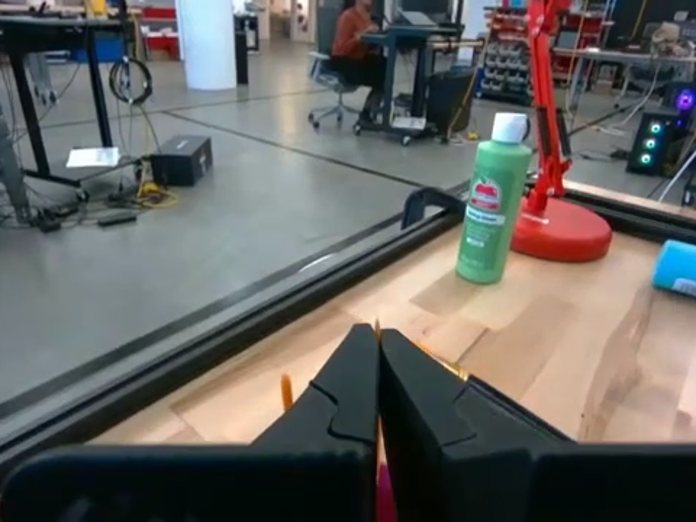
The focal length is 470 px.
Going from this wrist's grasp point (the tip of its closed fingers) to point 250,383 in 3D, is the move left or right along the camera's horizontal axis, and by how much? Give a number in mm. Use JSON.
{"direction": "left", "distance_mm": 77}

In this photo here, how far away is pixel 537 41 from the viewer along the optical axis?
601 millimetres

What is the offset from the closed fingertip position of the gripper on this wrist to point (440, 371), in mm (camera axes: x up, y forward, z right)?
(1, -28, 10)

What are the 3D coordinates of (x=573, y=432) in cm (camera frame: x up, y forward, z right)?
(-11.3, 31.2, 14.8)

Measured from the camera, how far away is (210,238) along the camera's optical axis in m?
2.398

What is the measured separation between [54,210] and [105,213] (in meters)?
0.253

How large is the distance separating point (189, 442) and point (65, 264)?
2.179 metres

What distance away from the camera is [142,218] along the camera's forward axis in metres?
2.583

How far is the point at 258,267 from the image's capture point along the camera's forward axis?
2.166 meters

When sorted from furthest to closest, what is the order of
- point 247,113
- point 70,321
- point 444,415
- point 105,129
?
point 247,113, point 105,129, point 70,321, point 444,415

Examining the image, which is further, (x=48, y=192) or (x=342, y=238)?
(x=48, y=192)

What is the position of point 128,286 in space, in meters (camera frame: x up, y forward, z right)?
(-0.109, 1.972, -0.942)

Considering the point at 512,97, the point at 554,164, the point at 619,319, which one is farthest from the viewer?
the point at 512,97

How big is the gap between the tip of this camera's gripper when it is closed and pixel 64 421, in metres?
0.256

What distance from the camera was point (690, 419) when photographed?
0.330m

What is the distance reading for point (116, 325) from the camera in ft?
5.695

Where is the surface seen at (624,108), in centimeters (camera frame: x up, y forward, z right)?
(176.7, 550.9, 318.4)

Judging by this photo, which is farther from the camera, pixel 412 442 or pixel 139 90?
pixel 139 90

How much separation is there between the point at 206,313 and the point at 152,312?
210mm

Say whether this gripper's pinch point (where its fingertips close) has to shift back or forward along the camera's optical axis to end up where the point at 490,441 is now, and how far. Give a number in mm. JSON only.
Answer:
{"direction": "back", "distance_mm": 51}

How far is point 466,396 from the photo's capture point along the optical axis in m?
0.072

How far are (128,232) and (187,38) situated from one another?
3.766m

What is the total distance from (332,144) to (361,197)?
121.2 centimetres

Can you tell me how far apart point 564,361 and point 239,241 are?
7.068 feet

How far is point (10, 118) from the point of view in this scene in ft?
8.604

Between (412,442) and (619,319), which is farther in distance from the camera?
(619,319)

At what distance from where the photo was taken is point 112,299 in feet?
6.165
